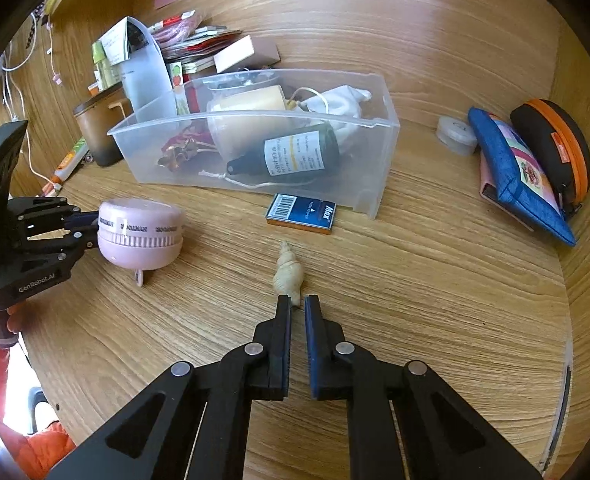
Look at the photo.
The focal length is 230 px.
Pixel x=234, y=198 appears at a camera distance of 19.1 centimeters.
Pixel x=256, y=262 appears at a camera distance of 15.0 centimeters.
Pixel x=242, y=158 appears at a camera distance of 16.3 centimeters.
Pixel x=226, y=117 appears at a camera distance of 13.4 centimeters.
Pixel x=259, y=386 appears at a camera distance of 6.4 centimeters.
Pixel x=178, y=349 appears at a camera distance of 11.3 centimeters.
